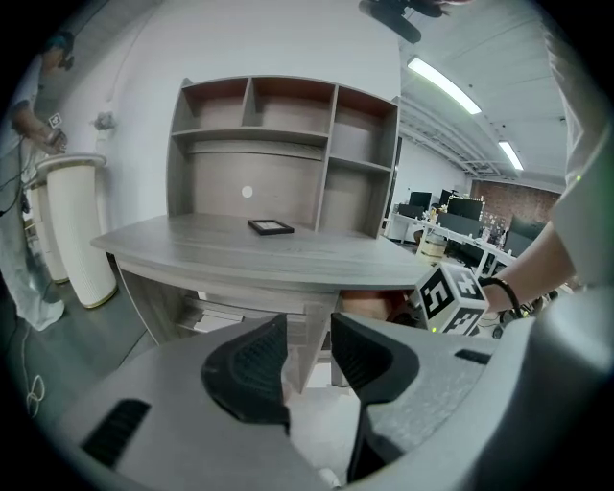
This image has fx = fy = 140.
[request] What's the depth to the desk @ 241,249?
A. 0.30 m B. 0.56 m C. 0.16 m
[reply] A
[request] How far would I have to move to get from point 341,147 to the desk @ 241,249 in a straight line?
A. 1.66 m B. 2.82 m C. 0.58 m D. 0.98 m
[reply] C
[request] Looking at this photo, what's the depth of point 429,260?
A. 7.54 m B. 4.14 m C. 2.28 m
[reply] C
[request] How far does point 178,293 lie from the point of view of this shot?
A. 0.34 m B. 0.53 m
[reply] B
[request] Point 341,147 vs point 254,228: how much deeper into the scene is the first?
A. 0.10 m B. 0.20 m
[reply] A
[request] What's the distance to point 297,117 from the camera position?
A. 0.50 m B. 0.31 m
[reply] A
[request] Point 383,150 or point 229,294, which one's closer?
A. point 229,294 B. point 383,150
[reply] A
